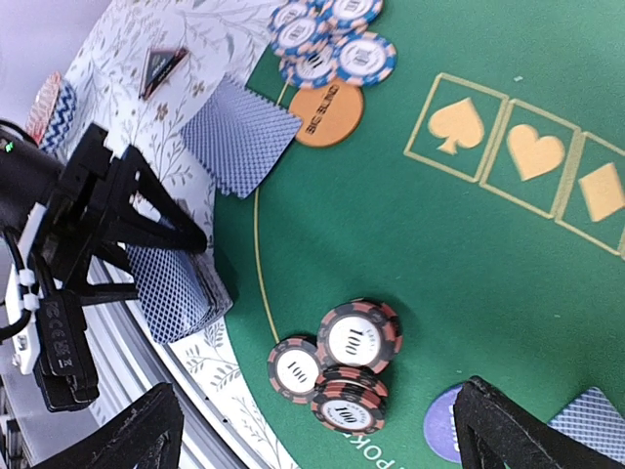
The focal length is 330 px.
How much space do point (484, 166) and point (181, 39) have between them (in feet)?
0.977

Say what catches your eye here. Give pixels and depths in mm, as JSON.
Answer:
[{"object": "loose card", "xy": [239, 137], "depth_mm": 219}, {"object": "orange button", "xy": [327, 116], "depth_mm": 192}]

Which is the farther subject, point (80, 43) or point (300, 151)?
point (80, 43)

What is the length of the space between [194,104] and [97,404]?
318mm

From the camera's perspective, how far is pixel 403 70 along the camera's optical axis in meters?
0.180

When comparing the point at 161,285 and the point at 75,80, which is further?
the point at 75,80

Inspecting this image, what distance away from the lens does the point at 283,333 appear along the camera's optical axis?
0.631 ft

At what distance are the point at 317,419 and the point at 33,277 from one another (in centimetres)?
18.0

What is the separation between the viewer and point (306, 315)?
0.617ft

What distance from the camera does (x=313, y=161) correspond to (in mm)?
197

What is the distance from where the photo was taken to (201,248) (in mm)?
208

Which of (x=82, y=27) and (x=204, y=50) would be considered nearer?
(x=204, y=50)

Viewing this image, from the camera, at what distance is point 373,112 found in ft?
0.607

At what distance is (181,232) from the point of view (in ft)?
0.644

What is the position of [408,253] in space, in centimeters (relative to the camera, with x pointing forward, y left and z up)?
(16.9, -4.9, -1.1)

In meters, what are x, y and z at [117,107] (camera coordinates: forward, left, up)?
(0.307, 0.217, 0.138)

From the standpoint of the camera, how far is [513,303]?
0.144 meters

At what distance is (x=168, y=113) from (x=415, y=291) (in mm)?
247
